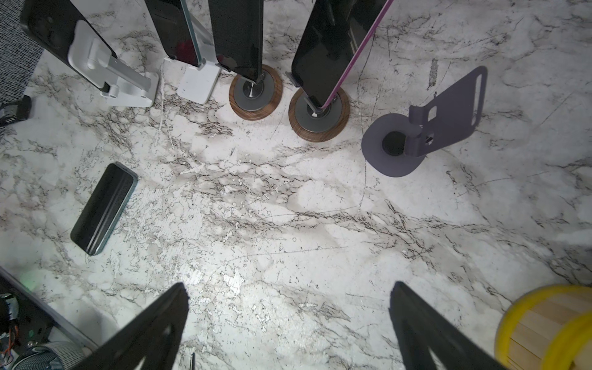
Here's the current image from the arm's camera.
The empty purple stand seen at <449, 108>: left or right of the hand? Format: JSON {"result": "right"}
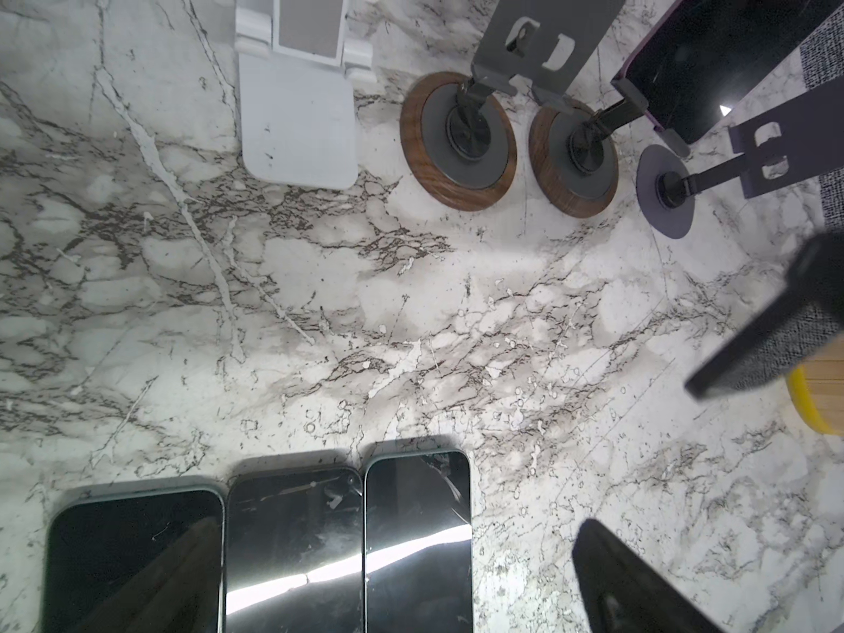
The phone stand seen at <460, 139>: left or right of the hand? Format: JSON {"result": "right"}
